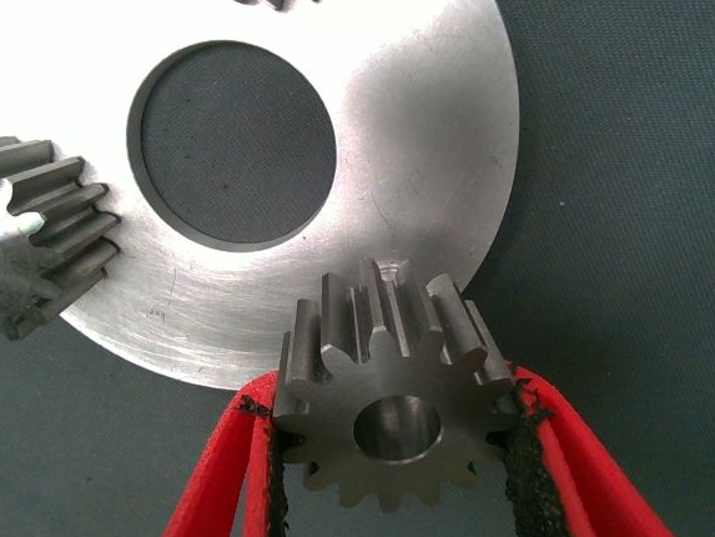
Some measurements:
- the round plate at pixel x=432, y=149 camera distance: 4.5 inches.
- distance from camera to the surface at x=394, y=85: 4.3 inches.
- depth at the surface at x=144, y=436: 6.2 inches.
